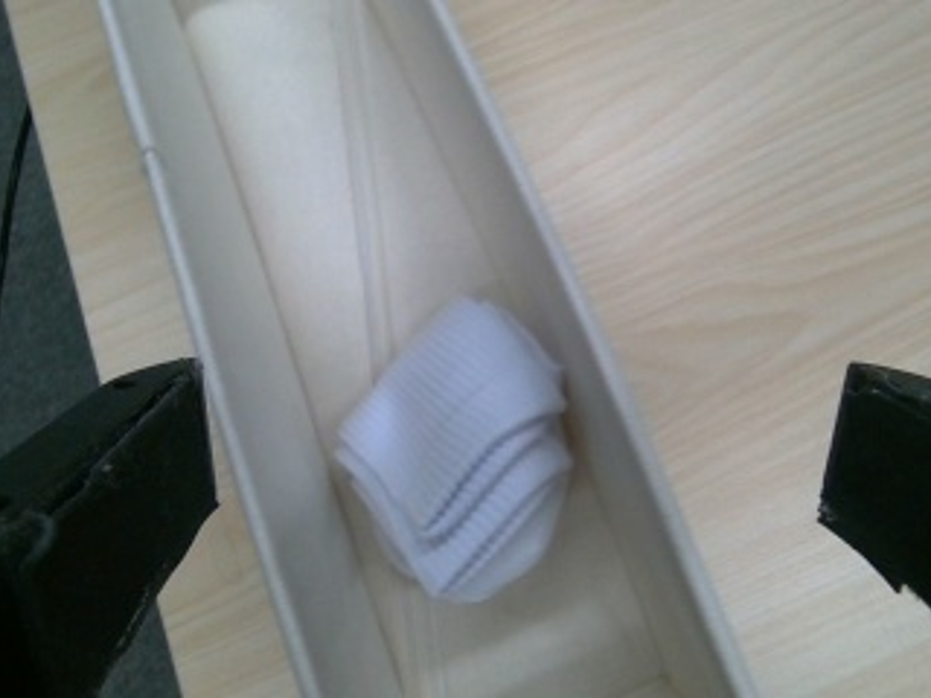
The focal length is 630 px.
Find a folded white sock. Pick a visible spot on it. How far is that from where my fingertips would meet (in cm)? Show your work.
Where the fingertips would meet: at (513, 391), depth ≈ 11.4 cm
Folded white sock: at (461, 443), depth ≈ 20.6 cm
Forward = object depth − fingertip depth = 20.6 − 11.4 = 9.2 cm
Right of the fingertips ≈ -0.9 cm
Down from the fingertips ≈ 2.3 cm
Distance = √(forward² + right² + down²) = √(9.2² + (-0.9)² + 2.3²) = 9.5 cm
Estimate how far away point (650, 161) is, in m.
0.297
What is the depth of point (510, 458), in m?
0.201
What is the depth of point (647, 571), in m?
0.209
